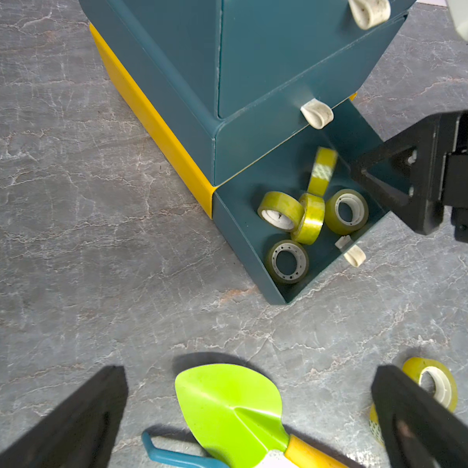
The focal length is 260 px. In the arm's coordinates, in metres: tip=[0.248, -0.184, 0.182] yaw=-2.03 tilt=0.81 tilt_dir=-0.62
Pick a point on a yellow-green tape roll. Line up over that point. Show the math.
Yellow-green tape roll: pixel (279, 210)
Spot straight below the gripper: (215, 346)
Offset right in the image ≈ 0.056 m
Offset up in the image ≈ 0.118 m
Image right, in the arm's axes = (cos(yaw), sin(yaw)) = (cos(-2.03), sin(-2.03)) = (-0.443, -0.896)
Image up, in the arm's axes = (-sin(yaw), cos(yaw)) = (0.896, -0.443)
Move = offset right * image right + offset up * image up = 0.056 * (-0.443, -0.896) + 0.118 * (0.896, -0.443) = (0.081, -0.102) m
Target = tip + move = (0.248, -0.184) + (0.081, -0.102) = (0.329, -0.286) m
Length of the move = sqrt(0.081^2 + (-0.102)^2) = 0.130 m
Lined up to begin with (within 0.02 m)? 0.130 >= 0.02, so no
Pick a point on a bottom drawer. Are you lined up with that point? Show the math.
Bottom drawer: pixel (281, 171)
Spot straight below the gripper: (215, 346)
Offset right in the image ≈ 0.073 m
Offset up in the image ≈ 0.182 m
Image right, in the arm's axes = (cos(yaw), sin(yaw)) = (cos(-2.03), sin(-2.03)) = (-0.443, -0.896)
Image up, in the arm's axes = (-sin(yaw), cos(yaw)) = (0.896, -0.443)
Move = offset right * image right + offset up * image up = 0.073 * (-0.443, -0.896) + 0.182 * (0.896, -0.443) = (0.131, -0.146) m
Target = tip + move = (0.248, -0.184) + (0.131, -0.146) = (0.379, -0.330) m
Length of the move = sqrt(0.131^2 + (-0.146)^2) = 0.196 m
Lined up (within 0.02 m)? 0.196 >= 0.02, so no
